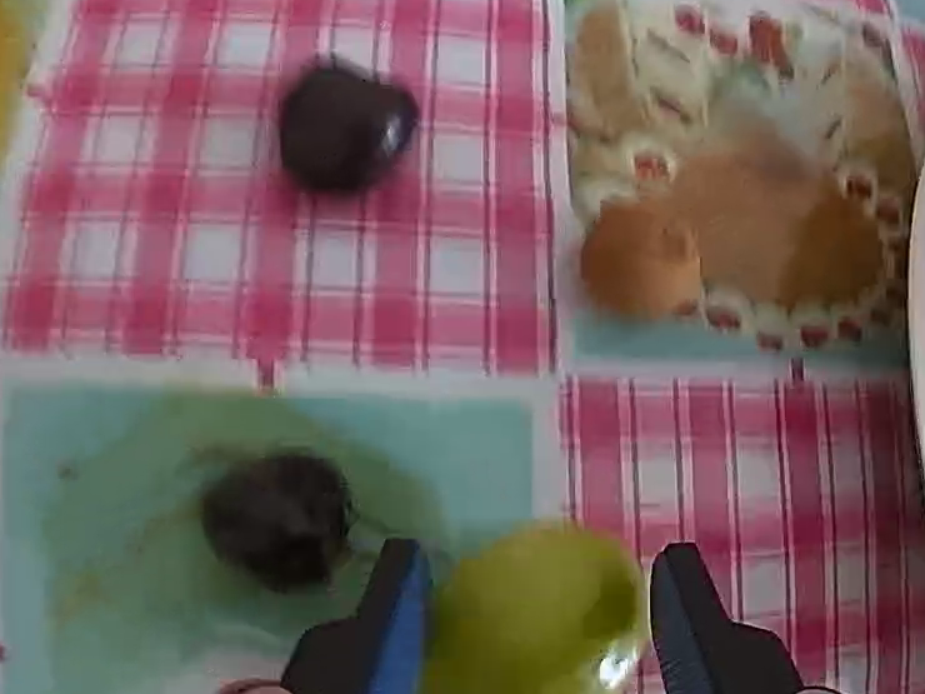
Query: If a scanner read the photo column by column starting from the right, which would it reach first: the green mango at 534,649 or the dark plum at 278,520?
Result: The green mango
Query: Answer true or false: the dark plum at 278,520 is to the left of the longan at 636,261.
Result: True
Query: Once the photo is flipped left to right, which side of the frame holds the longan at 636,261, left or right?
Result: Left
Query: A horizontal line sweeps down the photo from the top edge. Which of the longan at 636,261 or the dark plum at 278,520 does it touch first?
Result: The longan
